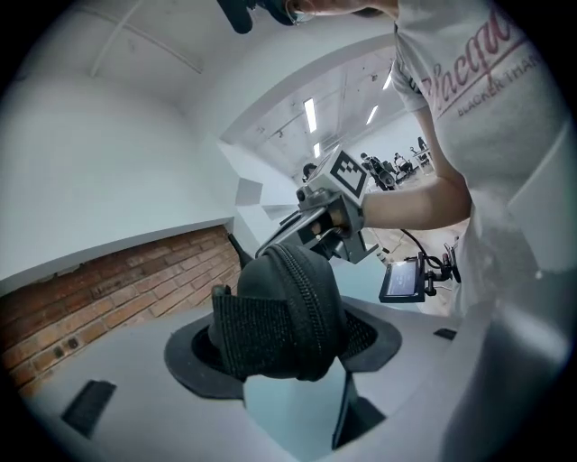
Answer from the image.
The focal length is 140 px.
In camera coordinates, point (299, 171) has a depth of 5.062 m.
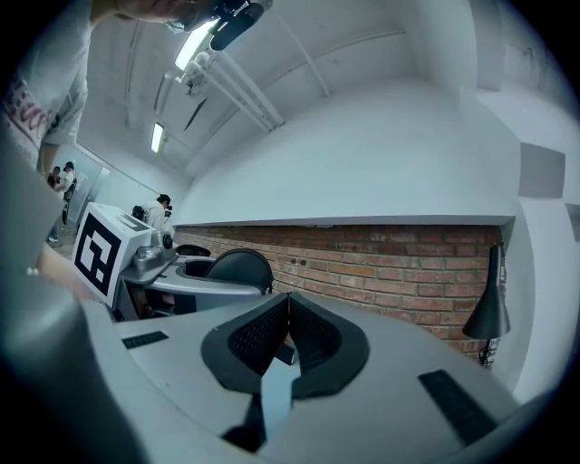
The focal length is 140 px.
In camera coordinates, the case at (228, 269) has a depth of 0.125 m.
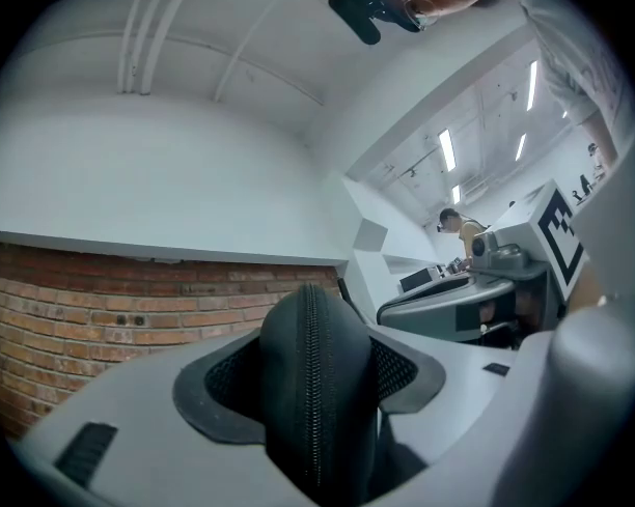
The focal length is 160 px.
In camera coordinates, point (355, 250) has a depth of 1.052 m.
